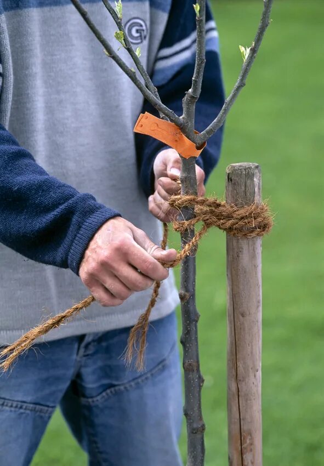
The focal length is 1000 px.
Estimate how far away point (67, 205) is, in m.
1.271
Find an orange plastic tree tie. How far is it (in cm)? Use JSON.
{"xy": [166, 134], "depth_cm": 129.4}
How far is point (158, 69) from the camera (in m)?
1.603
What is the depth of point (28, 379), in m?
1.499
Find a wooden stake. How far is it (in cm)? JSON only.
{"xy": [243, 325], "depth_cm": 138.6}
